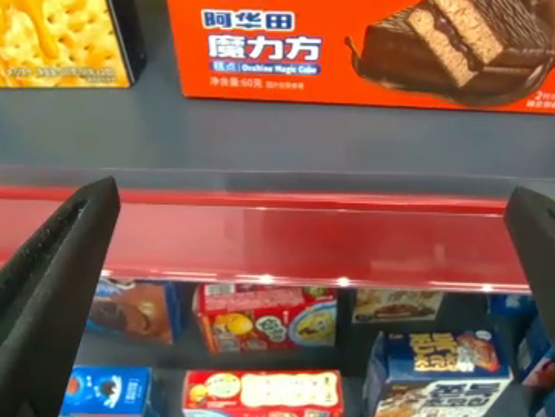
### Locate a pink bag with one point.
I can't find the pink bag in this picture.

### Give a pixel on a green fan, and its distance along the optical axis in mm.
I'd need a view that shows the green fan, and this one doesn't.

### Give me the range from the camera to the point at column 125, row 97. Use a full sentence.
Seen from the camera, the point at column 125, row 97 lies at a depth of 245 millimetres.

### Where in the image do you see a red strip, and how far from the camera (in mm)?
column 288, row 231, 213 millimetres

